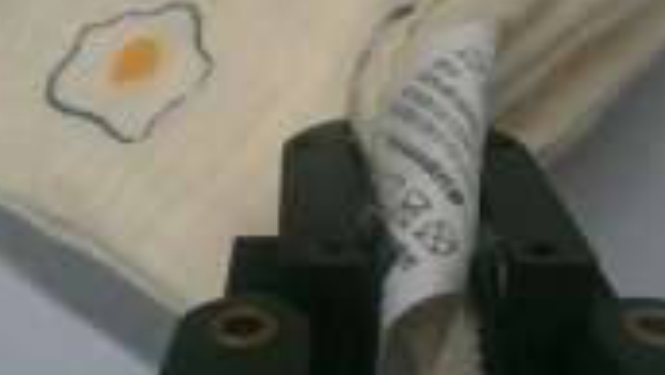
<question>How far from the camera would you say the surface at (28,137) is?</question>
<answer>About 144mm.</answer>
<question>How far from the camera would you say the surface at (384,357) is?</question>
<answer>About 83mm.</answer>
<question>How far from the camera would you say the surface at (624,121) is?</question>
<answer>About 147mm.</answer>
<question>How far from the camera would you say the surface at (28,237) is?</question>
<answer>About 174mm.</answer>
